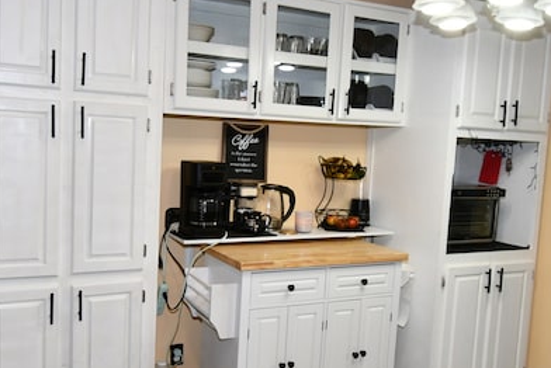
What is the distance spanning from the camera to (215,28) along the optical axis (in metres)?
2.80

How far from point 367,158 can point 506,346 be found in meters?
1.42

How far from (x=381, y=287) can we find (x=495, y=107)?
47.4 inches

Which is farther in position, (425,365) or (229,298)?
(425,365)

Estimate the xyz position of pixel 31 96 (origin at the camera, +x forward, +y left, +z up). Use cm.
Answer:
(231, 105, 38)

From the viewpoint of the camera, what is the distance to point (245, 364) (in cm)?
267

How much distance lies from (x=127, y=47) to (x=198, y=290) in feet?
4.12

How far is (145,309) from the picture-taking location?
2.62 metres

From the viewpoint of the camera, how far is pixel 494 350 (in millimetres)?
3370

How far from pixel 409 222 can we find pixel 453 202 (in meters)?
0.27

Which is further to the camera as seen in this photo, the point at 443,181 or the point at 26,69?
the point at 443,181

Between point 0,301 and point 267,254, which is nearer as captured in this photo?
point 0,301

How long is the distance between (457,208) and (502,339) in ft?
2.80

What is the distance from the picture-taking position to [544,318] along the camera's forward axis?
11.5 ft

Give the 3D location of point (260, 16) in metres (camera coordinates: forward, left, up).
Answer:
(2.87, 0.08, 0.87)

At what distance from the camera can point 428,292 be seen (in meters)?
3.19

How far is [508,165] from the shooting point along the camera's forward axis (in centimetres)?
359

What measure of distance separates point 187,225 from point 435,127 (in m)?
1.48

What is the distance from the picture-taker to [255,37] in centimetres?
286

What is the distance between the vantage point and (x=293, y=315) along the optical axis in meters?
2.76

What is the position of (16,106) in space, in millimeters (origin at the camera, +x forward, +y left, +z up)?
(2288, 1102, 331)
